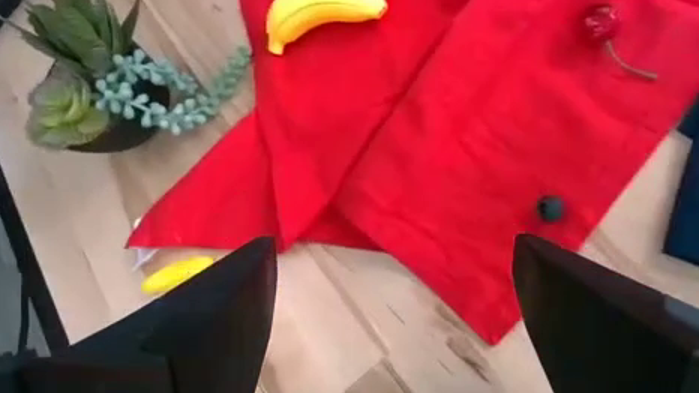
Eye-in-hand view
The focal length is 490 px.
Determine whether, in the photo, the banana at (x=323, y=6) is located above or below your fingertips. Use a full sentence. In the photo, the banana at (x=323, y=6) is above the fingertips.
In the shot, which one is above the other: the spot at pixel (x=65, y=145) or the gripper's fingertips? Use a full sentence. In the shot, the spot at pixel (x=65, y=145) is above the gripper's fingertips.
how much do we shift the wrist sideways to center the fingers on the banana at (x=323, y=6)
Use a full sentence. The lateral move that lines the hand up with the banana at (x=323, y=6) is 0.033 meters left.
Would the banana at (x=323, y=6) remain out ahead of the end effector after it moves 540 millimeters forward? nope
